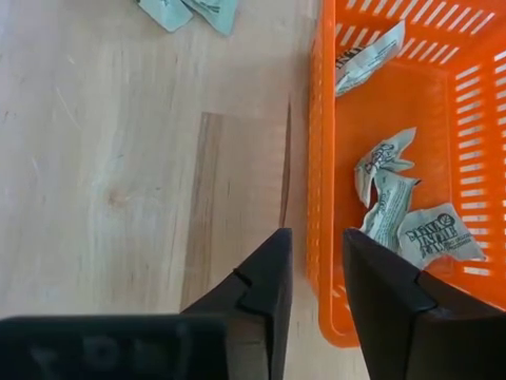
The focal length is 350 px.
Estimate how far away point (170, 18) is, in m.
0.17
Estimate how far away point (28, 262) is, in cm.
14.0
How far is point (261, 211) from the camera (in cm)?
16.8
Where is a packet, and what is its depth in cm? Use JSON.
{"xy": [433, 233], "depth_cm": 17.5}
